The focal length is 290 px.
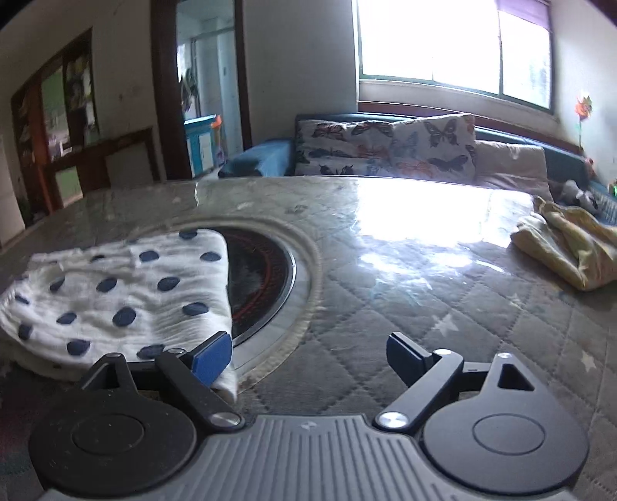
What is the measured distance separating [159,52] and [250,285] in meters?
2.92

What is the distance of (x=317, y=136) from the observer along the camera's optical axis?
180.2 centimetres

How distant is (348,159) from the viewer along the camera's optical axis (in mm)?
1745

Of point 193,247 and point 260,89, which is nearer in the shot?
point 193,247

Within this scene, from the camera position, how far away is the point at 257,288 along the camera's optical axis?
283mm

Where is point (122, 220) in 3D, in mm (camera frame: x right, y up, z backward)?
(-366, 95, -468)

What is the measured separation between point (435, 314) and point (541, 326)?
11.6cm

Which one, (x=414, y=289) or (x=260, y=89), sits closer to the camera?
(x=414, y=289)

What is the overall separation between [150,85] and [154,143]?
0.62 meters

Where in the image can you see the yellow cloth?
(571, 246)

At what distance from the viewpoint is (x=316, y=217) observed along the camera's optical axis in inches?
16.39

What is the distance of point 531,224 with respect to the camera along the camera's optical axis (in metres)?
0.34

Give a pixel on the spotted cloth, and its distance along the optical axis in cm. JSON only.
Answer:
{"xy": [115, 293], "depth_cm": 24.9}

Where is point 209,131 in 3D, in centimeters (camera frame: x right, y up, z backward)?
(-141.6, 193.8, -355.0)

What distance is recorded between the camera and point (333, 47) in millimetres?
1673

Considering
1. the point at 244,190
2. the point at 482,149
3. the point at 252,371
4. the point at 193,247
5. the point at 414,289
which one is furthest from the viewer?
the point at 482,149

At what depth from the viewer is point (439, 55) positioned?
2.09 metres

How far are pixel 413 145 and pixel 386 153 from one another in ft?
0.65

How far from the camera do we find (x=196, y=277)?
11.17 inches
